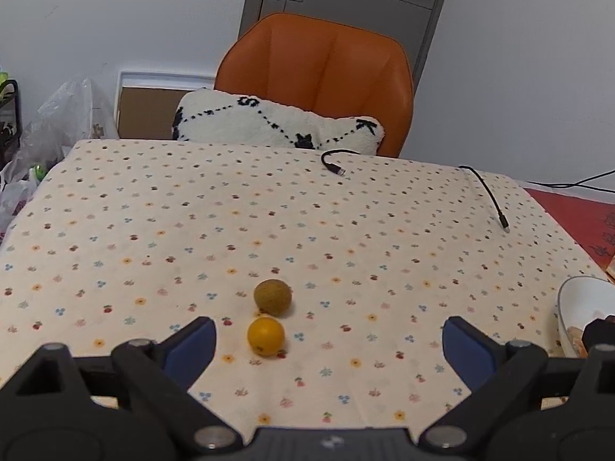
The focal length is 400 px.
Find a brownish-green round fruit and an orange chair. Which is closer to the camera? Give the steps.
Brownish-green round fruit: pixel (273, 297), depth: about 27.9 cm
Orange chair: pixel (320, 76), depth: about 93.5 cm
Compare the depths: 27.9 < 93.5
Closer: brownish-green round fruit
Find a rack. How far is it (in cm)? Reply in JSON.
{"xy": [13, 106], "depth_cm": 125.2}
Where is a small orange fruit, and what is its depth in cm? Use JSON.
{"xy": [265, 336], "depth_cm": 24.7}
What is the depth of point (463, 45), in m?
1.497
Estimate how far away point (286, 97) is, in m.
0.938
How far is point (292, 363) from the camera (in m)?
0.255
